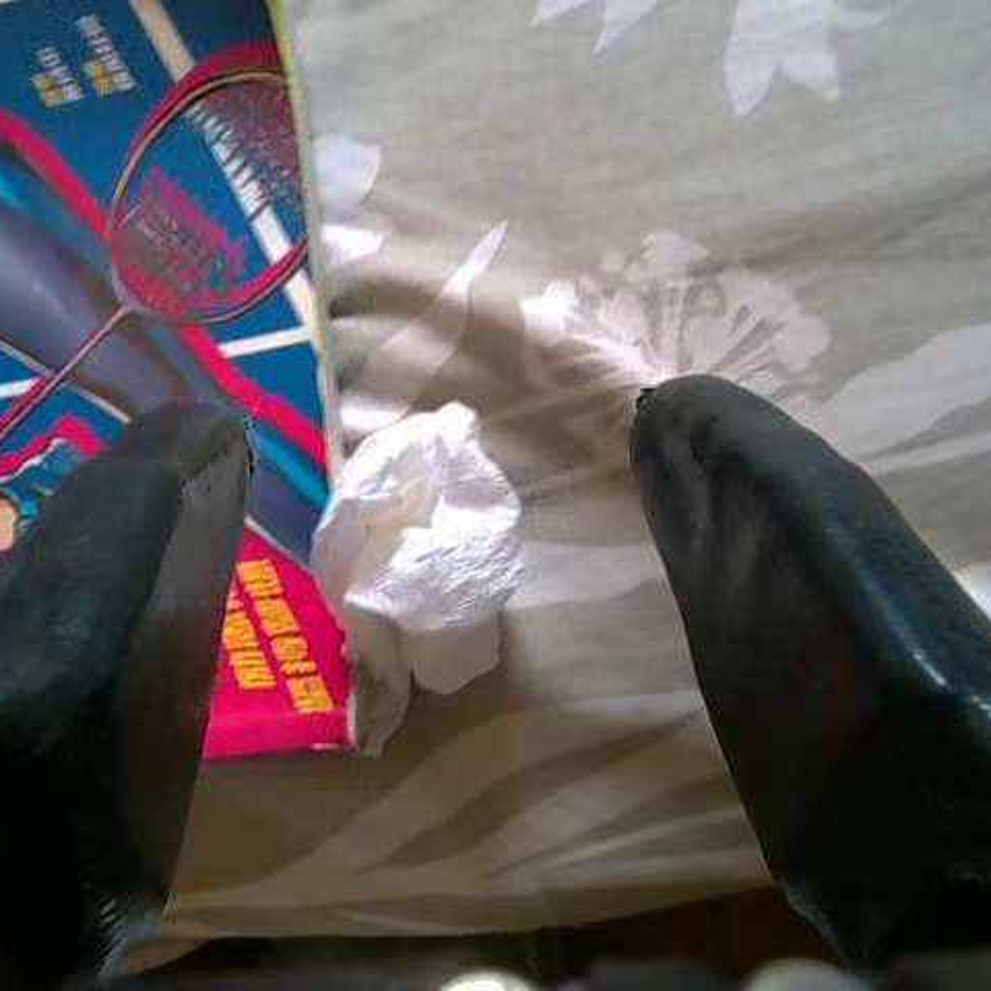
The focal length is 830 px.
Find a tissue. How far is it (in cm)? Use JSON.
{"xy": [416, 541], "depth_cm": 12.7}
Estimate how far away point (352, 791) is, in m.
0.160
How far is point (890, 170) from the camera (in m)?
0.150
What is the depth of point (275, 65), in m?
0.147
